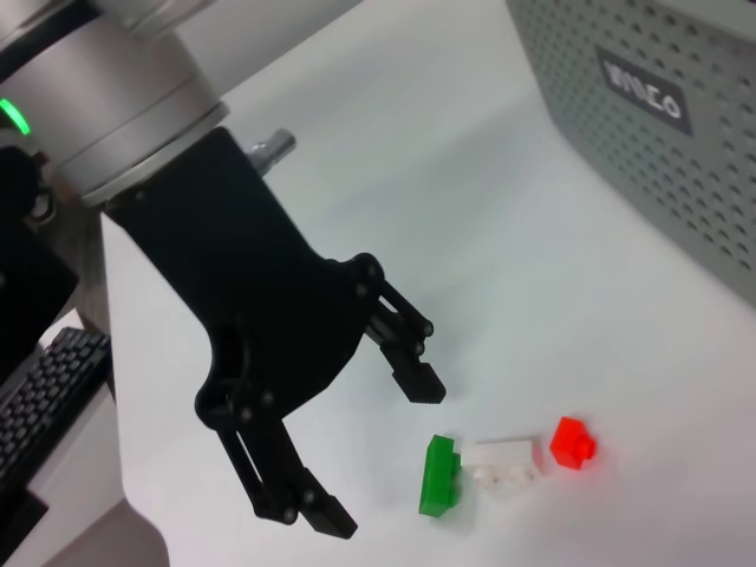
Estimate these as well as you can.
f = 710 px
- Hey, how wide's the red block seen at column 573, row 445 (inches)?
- Around 0.7 inches.
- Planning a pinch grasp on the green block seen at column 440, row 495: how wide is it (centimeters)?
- Around 1.3 centimeters.
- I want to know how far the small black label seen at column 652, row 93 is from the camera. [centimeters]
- Around 26.1 centimeters.
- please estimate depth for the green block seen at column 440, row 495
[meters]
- Around 0.304 meters.
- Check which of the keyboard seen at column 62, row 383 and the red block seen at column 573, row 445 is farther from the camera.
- The keyboard.
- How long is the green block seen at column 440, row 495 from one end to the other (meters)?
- Around 0.033 meters.
